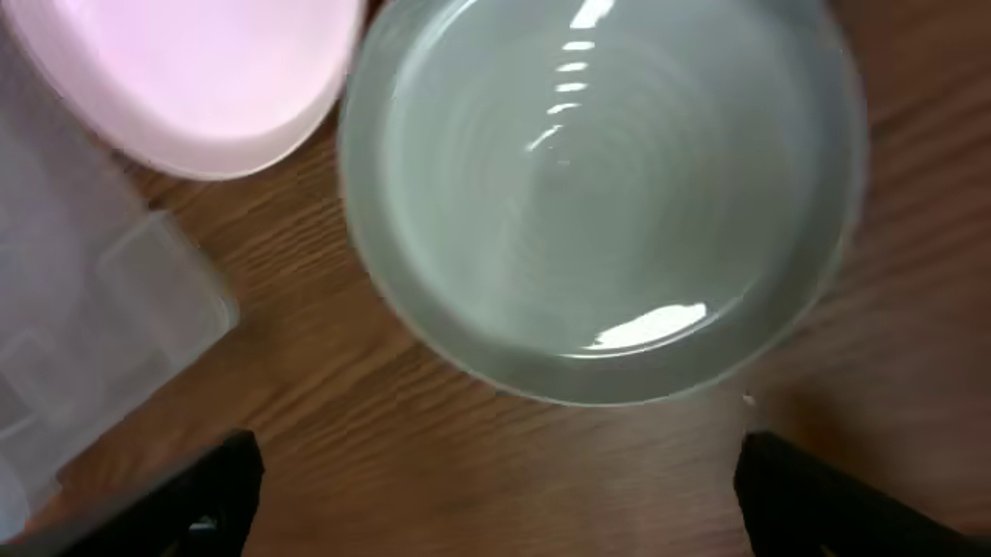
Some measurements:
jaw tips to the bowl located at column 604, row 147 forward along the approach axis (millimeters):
125
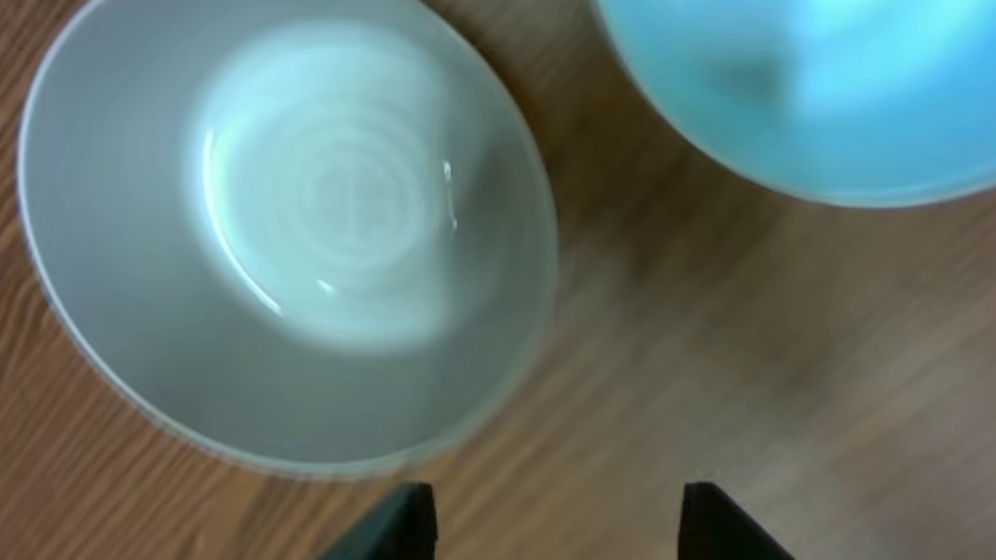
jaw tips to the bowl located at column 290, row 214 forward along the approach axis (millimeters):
106
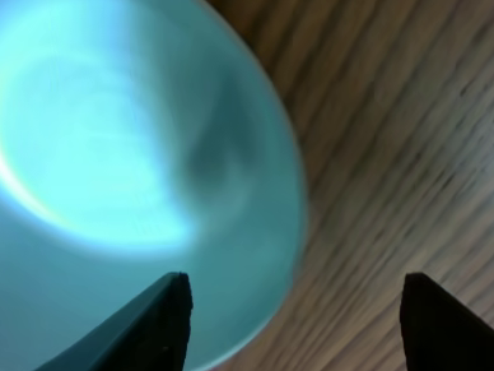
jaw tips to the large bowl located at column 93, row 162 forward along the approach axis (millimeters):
48
